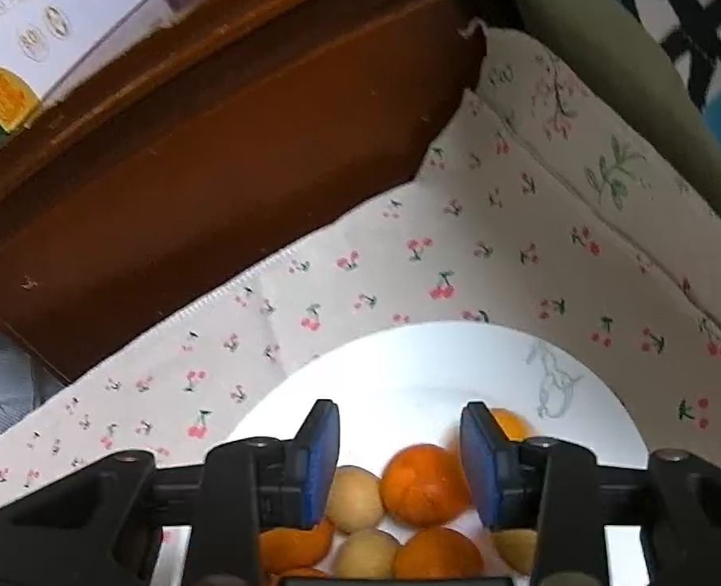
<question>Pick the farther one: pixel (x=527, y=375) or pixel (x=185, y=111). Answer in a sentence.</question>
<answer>Seen from the camera, of pixel (x=527, y=375) and pixel (x=185, y=111) the further one is pixel (x=185, y=111).</answer>
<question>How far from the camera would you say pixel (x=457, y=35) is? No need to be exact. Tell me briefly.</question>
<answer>The image puts pixel (x=457, y=35) at a depth of 319 mm.</answer>
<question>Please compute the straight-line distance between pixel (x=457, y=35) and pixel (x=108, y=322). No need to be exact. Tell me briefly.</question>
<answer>Between pixel (x=457, y=35) and pixel (x=108, y=322), the distance is 331 mm.</answer>
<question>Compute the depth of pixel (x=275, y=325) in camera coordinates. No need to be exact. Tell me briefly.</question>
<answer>By my estimate, pixel (x=275, y=325) is 341 mm from the camera.</answer>
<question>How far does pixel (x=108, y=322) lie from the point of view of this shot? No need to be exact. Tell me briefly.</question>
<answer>From the lens, pixel (x=108, y=322) is about 444 mm away.</answer>
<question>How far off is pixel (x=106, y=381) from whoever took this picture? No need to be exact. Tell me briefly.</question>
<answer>Along the camera's viewing axis, pixel (x=106, y=381) is 383 mm out.</answer>
